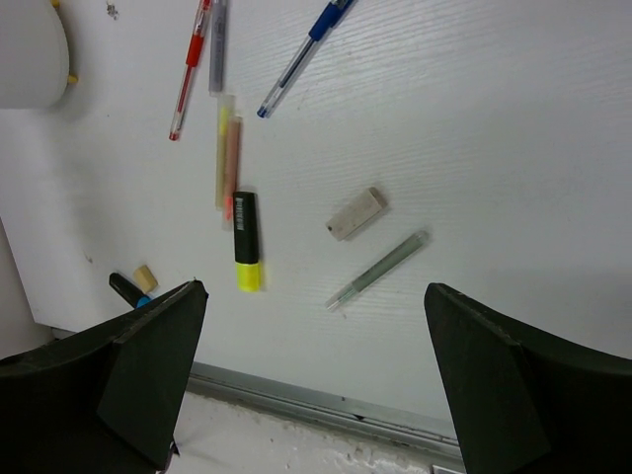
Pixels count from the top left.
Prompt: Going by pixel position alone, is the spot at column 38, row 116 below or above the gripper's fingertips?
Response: above

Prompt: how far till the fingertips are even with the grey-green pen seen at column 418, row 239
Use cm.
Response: 11.8 cm

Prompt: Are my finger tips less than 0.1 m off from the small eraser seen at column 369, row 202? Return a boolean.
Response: false

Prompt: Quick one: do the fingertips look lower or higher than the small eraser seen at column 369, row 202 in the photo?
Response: lower

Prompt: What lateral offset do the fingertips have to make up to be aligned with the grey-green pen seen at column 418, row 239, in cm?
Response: right: 8.3 cm

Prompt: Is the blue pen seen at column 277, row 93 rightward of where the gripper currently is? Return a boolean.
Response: false

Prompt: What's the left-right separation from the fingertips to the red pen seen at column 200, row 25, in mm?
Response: left: 108 mm

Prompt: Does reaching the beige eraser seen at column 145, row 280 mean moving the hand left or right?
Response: left

